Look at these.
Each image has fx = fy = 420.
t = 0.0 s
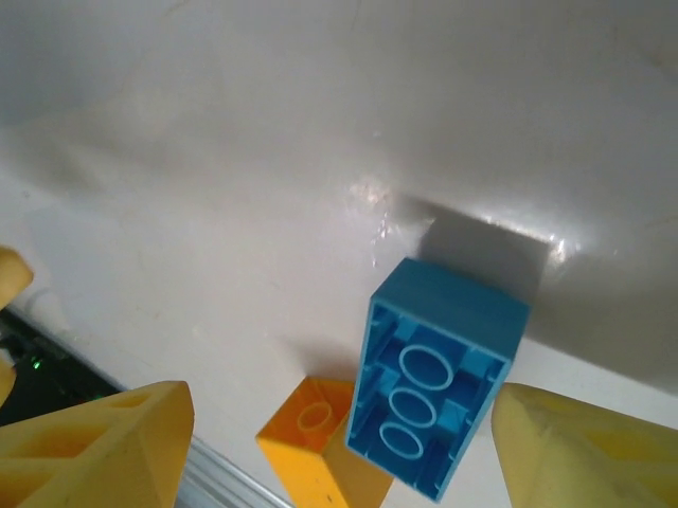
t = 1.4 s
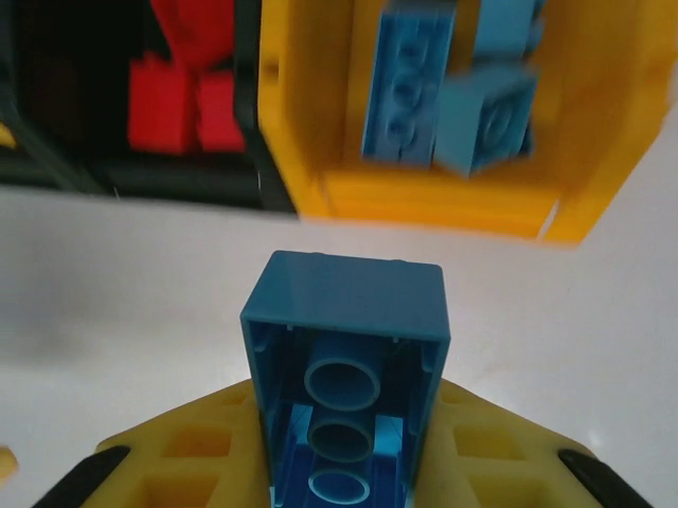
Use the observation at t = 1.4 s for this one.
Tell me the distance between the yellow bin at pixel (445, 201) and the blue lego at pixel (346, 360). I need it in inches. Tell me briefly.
About 4.4 in, straight-line.

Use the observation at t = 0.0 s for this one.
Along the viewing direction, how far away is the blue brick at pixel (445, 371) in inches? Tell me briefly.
The blue brick at pixel (445, 371) sits about 3.7 in away.

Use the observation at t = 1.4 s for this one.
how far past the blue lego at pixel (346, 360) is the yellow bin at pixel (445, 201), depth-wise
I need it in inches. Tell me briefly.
The gap is 3.8 in.

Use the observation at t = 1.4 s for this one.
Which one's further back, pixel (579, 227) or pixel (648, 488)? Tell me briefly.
Pixel (648, 488), I'd say.

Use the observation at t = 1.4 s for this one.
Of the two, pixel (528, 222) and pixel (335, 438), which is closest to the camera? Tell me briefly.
Closer: pixel (335, 438)

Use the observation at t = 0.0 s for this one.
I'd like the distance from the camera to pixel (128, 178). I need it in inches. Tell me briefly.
6.5 in.

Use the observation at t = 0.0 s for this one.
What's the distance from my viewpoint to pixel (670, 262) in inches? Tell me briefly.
It's about 3.1 in away.

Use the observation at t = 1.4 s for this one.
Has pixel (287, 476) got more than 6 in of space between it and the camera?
no

